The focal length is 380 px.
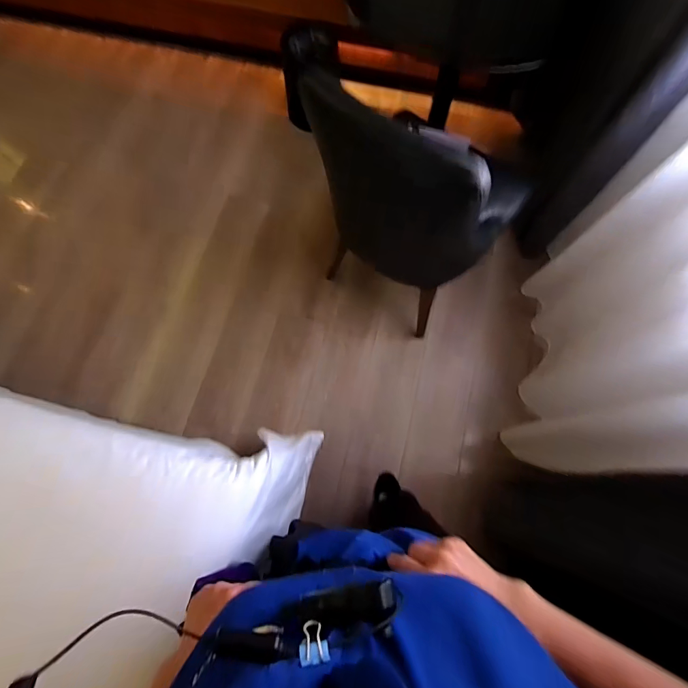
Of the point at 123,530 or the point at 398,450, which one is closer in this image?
the point at 123,530

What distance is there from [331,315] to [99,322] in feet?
3.026

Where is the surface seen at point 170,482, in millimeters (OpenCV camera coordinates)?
(-365, 292, 802)

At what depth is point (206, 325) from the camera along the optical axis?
153.3cm

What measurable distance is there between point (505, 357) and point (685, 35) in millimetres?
961

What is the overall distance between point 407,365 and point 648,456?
2.581 ft

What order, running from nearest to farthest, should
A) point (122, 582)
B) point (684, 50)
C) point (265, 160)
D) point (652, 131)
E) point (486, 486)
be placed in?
point (122, 582) → point (684, 50) → point (652, 131) → point (486, 486) → point (265, 160)

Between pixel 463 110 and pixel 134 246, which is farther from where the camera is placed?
pixel 463 110

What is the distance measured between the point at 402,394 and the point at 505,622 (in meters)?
1.188

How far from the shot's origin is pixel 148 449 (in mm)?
843

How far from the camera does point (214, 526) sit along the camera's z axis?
788mm

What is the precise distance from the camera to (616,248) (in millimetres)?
1005

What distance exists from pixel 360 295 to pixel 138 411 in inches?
36.68

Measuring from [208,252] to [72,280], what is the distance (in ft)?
1.790

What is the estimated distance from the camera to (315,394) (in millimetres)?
1421

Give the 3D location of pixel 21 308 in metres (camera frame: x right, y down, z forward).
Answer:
(-1.286, -0.140, 1.517)

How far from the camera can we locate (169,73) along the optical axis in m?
2.007

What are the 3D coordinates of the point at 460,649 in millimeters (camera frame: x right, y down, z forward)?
(66, 173, 216)

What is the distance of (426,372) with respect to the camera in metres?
1.456

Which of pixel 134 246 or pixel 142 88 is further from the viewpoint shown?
pixel 142 88

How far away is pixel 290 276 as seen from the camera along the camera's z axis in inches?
62.67

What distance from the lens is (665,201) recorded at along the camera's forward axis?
85.2 cm

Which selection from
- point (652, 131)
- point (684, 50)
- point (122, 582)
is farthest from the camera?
point (652, 131)
